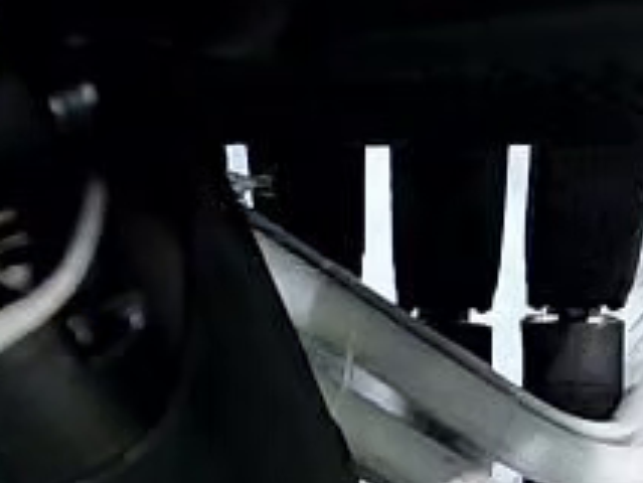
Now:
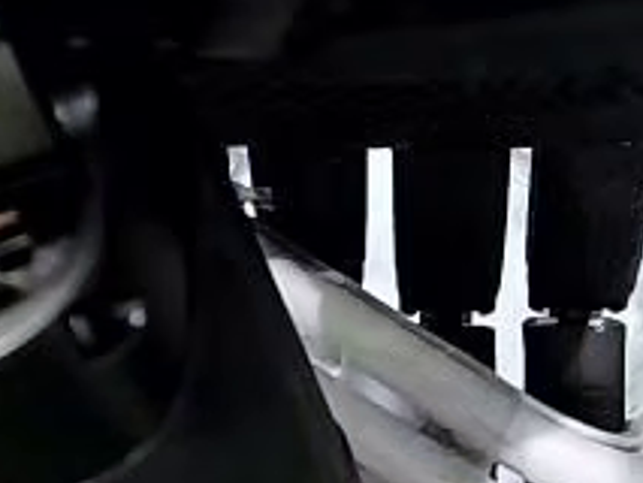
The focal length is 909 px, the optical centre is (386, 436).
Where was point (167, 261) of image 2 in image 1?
on the gripper
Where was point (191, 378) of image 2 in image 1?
on the gripper
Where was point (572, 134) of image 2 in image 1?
on the gripper
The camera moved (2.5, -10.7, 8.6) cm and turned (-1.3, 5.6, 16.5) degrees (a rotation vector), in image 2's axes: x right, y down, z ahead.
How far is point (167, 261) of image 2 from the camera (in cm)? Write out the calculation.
Match in image 1: it moves with the camera, so can't triangulate
Depth by eye ≈ 5.5 cm
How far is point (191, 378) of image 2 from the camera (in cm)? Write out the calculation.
Match in image 1: it moves with the camera, so can't triangulate
Depth by eye ≈ 5.8 cm
